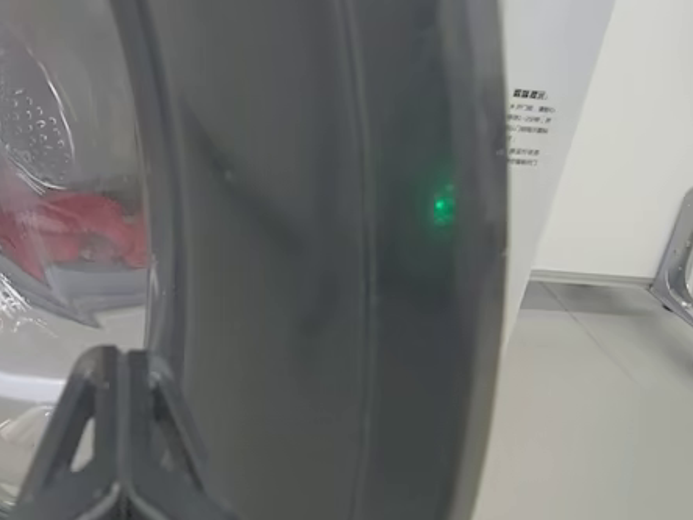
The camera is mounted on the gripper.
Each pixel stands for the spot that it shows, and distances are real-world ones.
Straight-line distance, the point at (x=533, y=91) to the point at (x=692, y=324): 34 inches.
The z-distance from the camera to the point at (x=554, y=402) is 42 inches.
The camera sees the point at (x=533, y=91) at a depth of 19 inches.
The point at (x=573, y=230) is at a depth of 49 inches.
Of the point at (x=536, y=170) and the point at (x=668, y=436), nearest the camera position is the point at (x=536, y=170).
